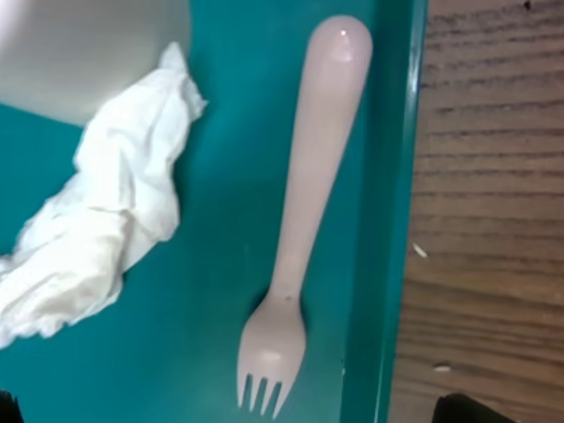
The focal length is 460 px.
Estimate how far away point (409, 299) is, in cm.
17.6
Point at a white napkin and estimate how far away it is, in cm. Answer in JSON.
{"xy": [104, 222], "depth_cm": 17.9}
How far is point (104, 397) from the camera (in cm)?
21.7
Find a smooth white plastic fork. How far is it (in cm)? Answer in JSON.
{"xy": [339, 48], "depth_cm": 15.3}
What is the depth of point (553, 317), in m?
0.165
